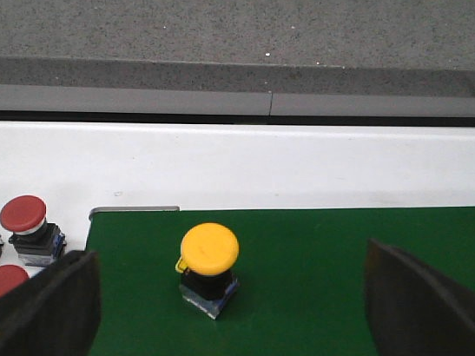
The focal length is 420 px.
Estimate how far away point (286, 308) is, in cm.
32.9
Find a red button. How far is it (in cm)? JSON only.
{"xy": [7, 276], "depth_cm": 33.2}
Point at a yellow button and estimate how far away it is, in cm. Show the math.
Pixel: (209, 248)
Edges: (181, 249), (238, 249)
Apparent size = 238 - 181 = 57 px
Actual size ≈ 3.8 cm
Distance = focal length × actual size / apparent size = 420 × 3.8 / 57 = 28.0 cm
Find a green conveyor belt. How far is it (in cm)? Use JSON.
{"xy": [293, 326], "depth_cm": 32.1}
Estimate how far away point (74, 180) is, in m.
0.492
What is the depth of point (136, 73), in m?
0.499
